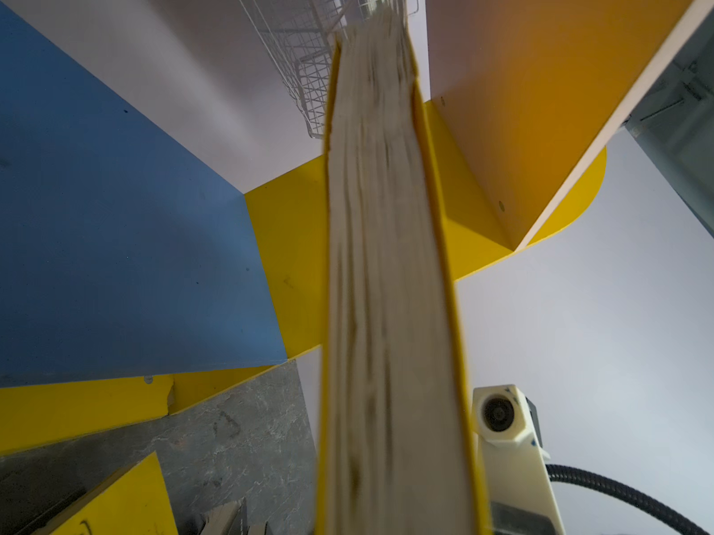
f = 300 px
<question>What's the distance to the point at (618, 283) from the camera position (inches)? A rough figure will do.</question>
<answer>Estimated at 24in.</answer>
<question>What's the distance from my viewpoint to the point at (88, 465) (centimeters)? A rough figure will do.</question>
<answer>27cm from the camera.</answer>
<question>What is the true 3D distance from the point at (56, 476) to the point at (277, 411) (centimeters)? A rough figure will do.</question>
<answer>approx 31cm</answer>
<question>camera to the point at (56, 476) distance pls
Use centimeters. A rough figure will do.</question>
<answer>25cm from the camera.</answer>
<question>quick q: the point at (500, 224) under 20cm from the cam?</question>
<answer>Nope.</answer>
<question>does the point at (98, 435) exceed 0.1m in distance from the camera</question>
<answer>Yep.</answer>
